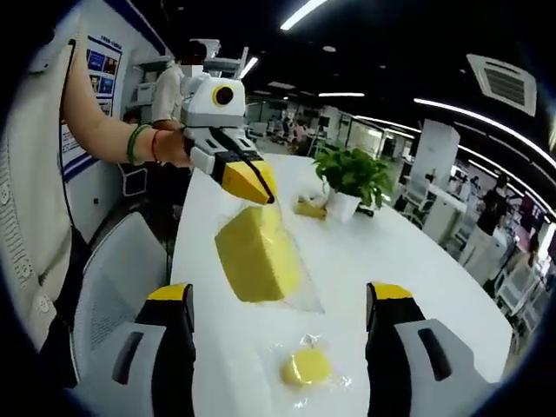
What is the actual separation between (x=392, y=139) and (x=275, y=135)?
3.677 meters

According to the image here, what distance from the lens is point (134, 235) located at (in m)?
0.297

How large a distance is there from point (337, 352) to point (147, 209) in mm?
1987

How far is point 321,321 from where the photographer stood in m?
0.337

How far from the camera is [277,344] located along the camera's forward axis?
0.914 ft

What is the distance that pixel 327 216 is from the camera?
2.578ft

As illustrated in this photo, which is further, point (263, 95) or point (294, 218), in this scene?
point (263, 95)

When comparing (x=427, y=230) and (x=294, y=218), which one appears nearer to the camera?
(x=294, y=218)

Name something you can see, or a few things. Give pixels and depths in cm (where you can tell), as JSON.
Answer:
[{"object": "small round yellow block", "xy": [304, 369]}, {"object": "yellow rectangular silicone block", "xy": [256, 254], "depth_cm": 15.2}, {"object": "potted plant", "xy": [352, 174], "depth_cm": 63.2}, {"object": "white chair", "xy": [113, 295]}, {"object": "white table", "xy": [365, 261], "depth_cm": 55.0}]

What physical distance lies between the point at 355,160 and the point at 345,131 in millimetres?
5479

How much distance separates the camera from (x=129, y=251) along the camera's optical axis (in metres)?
0.268

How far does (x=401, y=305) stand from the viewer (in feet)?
0.229

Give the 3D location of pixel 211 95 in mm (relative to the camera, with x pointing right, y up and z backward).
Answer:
(-76, 123, -169)

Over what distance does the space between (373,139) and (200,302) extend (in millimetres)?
6041

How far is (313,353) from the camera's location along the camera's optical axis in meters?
0.238

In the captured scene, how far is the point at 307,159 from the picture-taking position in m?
1.865

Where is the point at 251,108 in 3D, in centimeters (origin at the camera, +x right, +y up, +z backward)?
(-87.6, 308.1, -518.8)

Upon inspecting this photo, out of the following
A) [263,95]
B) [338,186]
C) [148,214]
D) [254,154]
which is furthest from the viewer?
[263,95]
